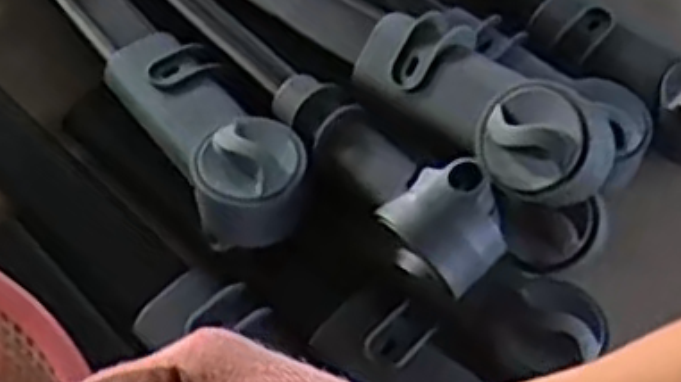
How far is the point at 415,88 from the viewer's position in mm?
627

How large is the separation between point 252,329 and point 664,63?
33.9cm

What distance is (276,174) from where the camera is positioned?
0.59 meters

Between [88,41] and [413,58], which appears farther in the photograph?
[88,41]

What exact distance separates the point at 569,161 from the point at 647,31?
0.811 ft

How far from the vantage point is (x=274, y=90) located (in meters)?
0.65

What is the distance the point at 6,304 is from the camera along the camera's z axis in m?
0.55

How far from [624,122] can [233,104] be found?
248 mm

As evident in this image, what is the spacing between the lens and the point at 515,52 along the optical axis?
707mm

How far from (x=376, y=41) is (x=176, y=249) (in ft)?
0.59

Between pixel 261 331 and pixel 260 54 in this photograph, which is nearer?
pixel 261 331

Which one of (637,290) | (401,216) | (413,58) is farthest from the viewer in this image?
(637,290)

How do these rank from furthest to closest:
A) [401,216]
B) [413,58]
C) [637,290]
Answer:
[637,290] > [413,58] > [401,216]

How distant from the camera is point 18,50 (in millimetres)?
711

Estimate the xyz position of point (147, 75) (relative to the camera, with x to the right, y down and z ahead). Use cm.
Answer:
(-12.1, -7.2, 64.7)

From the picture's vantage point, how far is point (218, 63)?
666 millimetres

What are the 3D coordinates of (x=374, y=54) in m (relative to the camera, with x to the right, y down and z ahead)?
(0.021, -0.084, 0.638)

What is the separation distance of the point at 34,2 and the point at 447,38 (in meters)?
0.30

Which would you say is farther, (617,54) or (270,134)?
(617,54)

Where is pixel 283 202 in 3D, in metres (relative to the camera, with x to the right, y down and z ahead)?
(-0.033, 0.007, 0.597)

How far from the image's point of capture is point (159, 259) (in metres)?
0.63

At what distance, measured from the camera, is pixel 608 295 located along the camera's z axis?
0.69 meters

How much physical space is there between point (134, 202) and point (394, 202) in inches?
7.55
